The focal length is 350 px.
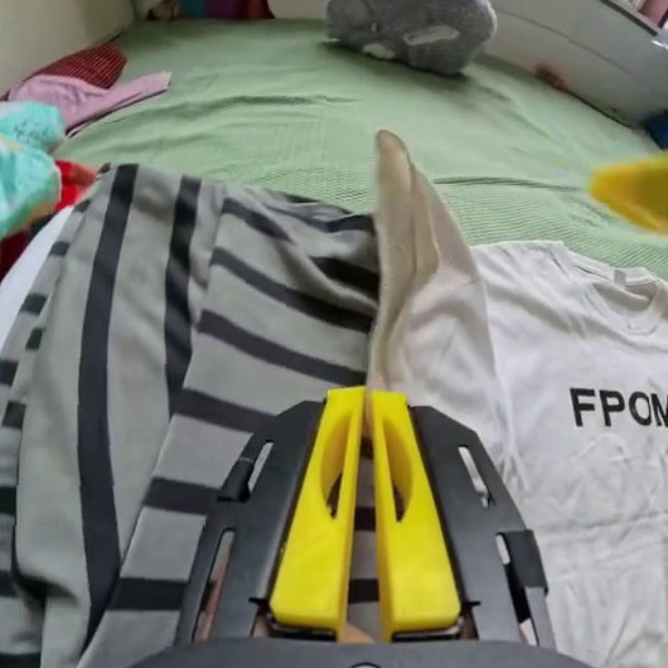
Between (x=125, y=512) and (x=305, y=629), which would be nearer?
(x=305, y=629)

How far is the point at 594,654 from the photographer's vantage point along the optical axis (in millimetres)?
221

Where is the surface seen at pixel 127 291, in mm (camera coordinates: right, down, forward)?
(-114, -28, 184)

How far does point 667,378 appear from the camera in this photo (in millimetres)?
417

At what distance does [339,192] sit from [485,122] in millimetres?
563

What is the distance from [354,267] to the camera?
26.0cm

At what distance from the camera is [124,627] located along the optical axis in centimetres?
9.7

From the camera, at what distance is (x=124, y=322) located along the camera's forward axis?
0.173 m

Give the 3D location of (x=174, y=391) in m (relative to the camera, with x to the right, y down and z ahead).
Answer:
(-0.079, 0.025, 0.166)

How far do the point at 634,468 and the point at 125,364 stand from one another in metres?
0.562

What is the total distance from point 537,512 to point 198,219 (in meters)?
0.421

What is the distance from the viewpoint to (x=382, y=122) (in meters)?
0.693

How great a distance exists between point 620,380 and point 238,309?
0.519 metres

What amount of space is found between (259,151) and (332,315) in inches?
19.52

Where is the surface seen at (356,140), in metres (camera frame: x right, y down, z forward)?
(0.034, -0.367, 0.634)

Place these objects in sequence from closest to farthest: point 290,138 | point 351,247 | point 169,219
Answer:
point 169,219
point 351,247
point 290,138

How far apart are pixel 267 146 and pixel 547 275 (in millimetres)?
518

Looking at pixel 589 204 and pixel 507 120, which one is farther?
pixel 507 120

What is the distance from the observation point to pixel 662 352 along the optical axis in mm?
446

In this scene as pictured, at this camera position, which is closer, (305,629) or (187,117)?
(305,629)

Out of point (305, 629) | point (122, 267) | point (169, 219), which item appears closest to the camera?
point (305, 629)

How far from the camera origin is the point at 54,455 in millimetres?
119

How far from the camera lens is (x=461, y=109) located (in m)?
0.822
